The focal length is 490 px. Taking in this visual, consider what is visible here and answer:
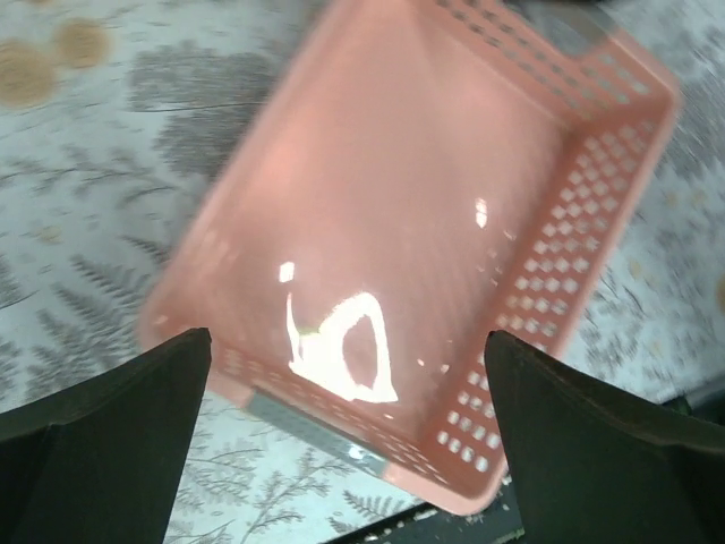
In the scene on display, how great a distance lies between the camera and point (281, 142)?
31.8cm

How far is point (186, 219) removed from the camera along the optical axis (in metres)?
0.304

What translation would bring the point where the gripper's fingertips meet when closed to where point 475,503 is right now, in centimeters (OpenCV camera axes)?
(6.5, 10.5, 11.3)

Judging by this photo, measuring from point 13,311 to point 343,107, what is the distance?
23.9cm

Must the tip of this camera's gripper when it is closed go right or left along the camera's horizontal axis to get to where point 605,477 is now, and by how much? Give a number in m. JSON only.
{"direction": "right", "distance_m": 0.045}

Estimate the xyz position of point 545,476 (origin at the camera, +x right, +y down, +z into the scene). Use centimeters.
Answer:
(4.0, 4.4, 10.5)

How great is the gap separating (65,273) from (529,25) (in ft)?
1.090

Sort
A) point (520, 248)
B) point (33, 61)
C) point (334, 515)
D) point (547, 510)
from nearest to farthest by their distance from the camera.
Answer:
1. point (547, 510)
2. point (33, 61)
3. point (334, 515)
4. point (520, 248)

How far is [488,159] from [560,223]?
6.9cm

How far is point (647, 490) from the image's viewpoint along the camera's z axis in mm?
69

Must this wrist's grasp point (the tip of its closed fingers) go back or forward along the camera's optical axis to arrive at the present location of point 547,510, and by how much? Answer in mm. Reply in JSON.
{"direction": "back", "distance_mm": 46}

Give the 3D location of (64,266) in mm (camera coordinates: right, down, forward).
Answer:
(-178, -3, 285)

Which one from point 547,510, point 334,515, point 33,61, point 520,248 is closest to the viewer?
point 547,510

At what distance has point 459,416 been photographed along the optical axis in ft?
1.060

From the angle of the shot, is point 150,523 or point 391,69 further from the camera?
point 391,69

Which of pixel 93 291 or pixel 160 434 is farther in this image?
pixel 93 291

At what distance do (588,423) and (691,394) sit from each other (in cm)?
41.0

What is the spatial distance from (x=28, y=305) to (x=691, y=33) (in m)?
0.545

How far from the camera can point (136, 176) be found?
0.973 feet

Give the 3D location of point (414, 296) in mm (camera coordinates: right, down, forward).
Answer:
(36, 17, 342)

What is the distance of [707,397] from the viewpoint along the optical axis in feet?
1.351

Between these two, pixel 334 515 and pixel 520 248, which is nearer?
pixel 334 515

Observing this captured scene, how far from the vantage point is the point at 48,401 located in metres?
0.088

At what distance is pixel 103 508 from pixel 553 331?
10.45 inches

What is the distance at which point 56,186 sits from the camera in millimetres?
284

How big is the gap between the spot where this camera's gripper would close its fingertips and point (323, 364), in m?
0.181

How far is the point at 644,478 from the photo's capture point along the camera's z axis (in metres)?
0.070
